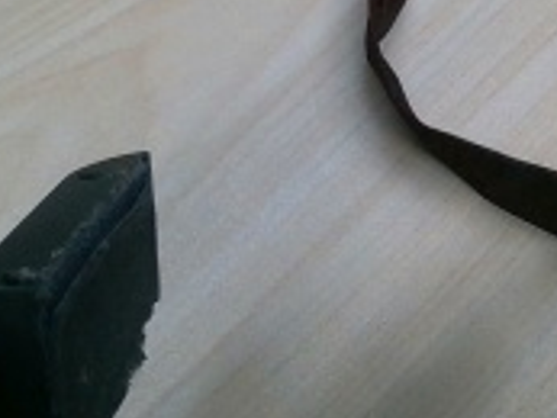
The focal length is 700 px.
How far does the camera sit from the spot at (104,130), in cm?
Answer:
15.1
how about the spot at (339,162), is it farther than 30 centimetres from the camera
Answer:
Nope.
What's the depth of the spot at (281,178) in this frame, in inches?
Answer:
5.7
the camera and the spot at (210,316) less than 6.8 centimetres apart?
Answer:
Nope.
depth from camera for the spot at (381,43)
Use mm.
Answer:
156
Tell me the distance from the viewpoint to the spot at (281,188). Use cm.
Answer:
14.3
